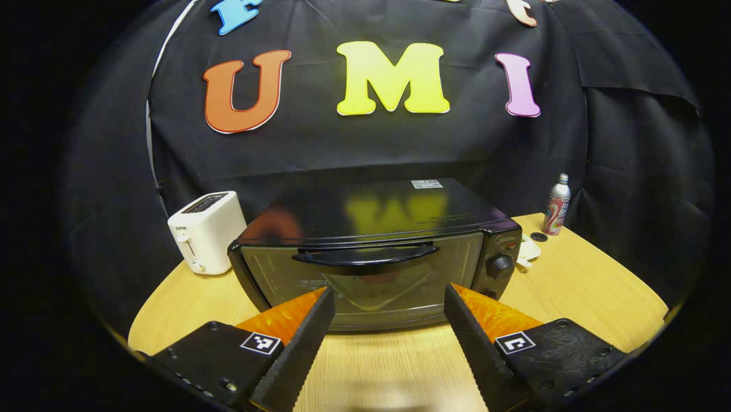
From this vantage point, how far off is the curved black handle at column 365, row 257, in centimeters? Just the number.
18.2

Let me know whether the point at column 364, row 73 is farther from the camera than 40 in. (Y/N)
N.

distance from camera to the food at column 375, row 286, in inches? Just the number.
8.6

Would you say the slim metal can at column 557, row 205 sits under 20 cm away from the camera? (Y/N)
N.

